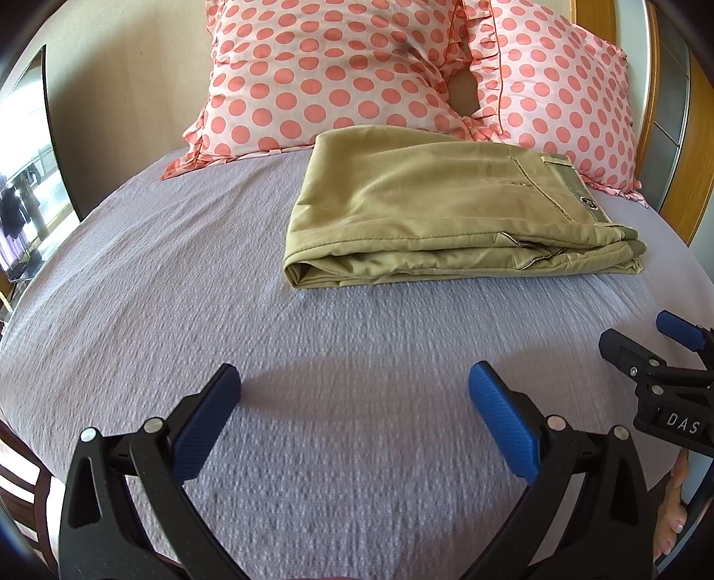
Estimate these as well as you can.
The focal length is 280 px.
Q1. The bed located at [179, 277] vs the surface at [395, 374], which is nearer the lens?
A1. surface at [395, 374]

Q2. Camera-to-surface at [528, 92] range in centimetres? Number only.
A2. 28.2

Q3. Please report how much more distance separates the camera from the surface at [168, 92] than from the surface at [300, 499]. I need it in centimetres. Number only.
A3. 29.7

